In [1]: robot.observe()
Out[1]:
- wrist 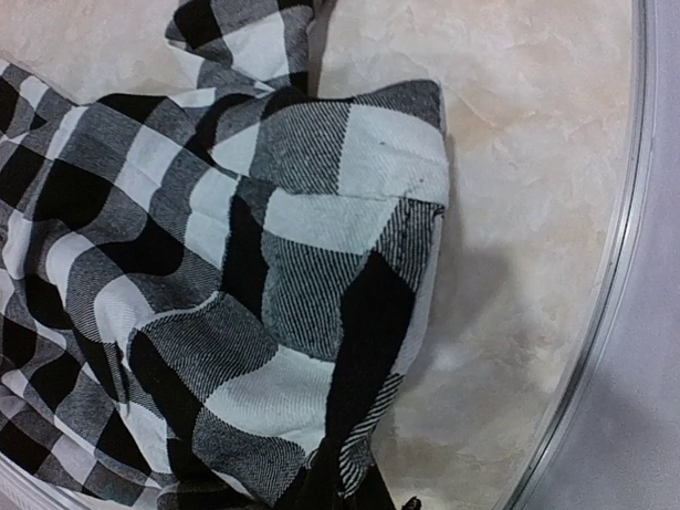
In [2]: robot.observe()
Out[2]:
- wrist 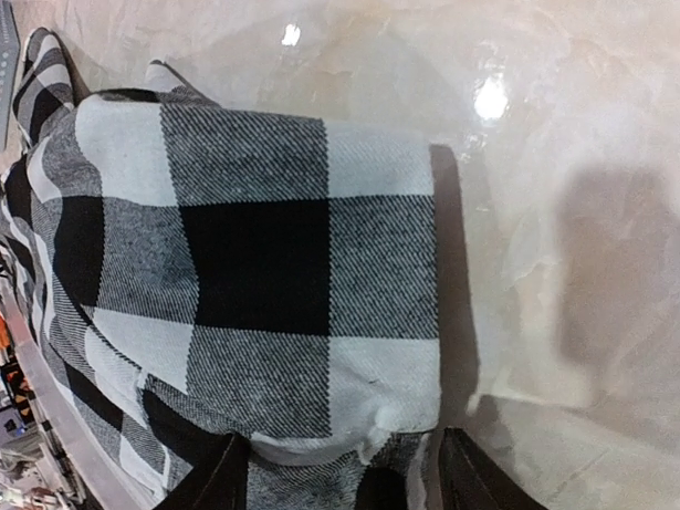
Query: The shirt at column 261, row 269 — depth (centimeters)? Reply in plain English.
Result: The image puts the shirt at column 261, row 269 at a depth of 9.4 centimetres.
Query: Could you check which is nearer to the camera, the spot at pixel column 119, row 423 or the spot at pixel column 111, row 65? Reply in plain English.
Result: Between the spot at pixel column 119, row 423 and the spot at pixel column 111, row 65, the one more in the foreground is the spot at pixel column 119, row 423.
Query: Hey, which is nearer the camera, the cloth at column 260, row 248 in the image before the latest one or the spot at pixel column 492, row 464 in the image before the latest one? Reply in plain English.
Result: Between the cloth at column 260, row 248 in the image before the latest one and the spot at pixel column 492, row 464 in the image before the latest one, the one that comes first in depth is the cloth at column 260, row 248 in the image before the latest one.
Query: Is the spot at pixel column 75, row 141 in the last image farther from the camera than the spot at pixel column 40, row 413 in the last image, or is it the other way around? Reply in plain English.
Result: Measured from the camera, the farther of the spot at pixel column 75, row 141 in the last image and the spot at pixel column 40, row 413 in the last image is the spot at pixel column 40, row 413 in the last image.
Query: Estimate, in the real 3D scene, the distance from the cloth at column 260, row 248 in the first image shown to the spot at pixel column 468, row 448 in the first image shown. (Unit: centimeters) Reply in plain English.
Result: Measured in 3D, the distance from the cloth at column 260, row 248 in the first image shown to the spot at pixel column 468, row 448 in the first image shown is 17.5 centimetres.
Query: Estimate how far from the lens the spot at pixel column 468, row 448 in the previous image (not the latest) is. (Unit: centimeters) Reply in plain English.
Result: The estimated depth of the spot at pixel column 468, row 448 in the previous image (not the latest) from the camera is 20.6 centimetres.
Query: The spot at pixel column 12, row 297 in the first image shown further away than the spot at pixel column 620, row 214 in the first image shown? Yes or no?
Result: yes
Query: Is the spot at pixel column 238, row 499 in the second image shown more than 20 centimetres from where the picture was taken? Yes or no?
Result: no
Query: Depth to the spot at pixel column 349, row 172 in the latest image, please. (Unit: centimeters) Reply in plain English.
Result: The camera depth at the spot at pixel column 349, row 172 in the latest image is 8.7 centimetres.
